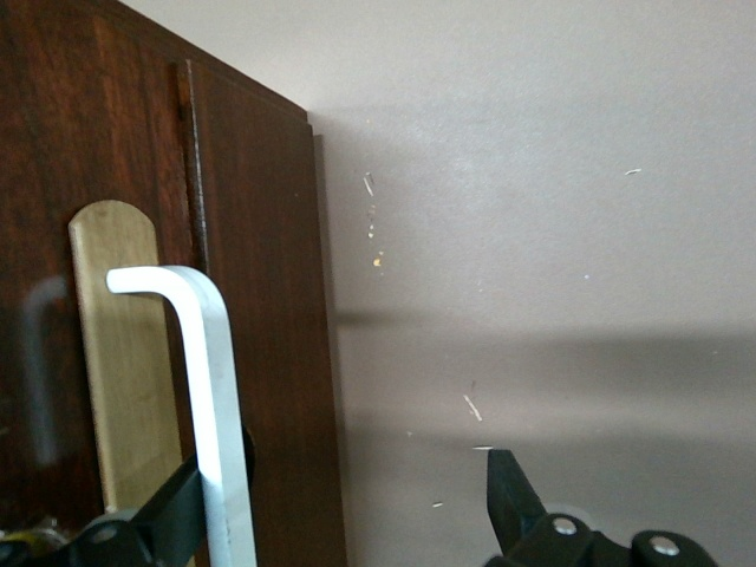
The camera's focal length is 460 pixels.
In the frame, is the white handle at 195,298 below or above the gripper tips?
above
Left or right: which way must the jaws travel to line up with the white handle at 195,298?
left
